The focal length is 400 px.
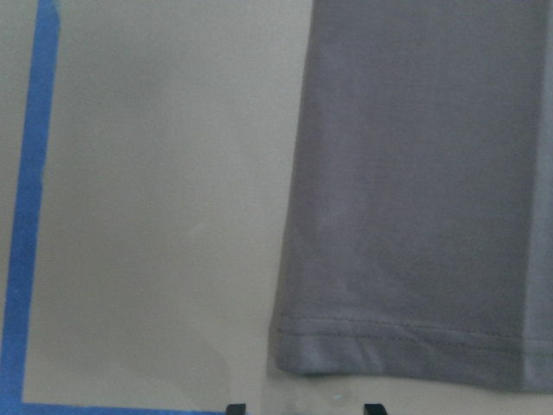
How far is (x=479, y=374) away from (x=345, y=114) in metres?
0.125

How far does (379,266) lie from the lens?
17.2cm

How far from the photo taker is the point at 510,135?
0.177 metres

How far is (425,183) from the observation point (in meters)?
0.174

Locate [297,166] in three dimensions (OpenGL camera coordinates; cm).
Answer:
(0.9, 1.9, -17.2)

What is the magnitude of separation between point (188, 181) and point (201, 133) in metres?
0.021

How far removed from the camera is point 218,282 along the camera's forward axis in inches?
6.61

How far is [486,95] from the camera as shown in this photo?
0.177 metres

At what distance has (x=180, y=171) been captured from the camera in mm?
169

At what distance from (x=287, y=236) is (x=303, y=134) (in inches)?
1.74

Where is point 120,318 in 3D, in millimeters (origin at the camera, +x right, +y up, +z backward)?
(-64, -45, -165)

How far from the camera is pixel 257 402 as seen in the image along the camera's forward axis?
0.166 metres

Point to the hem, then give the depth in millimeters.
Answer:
[406, 351], 170 millimeters

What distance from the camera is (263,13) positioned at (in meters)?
0.173

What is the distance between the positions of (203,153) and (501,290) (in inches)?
5.55
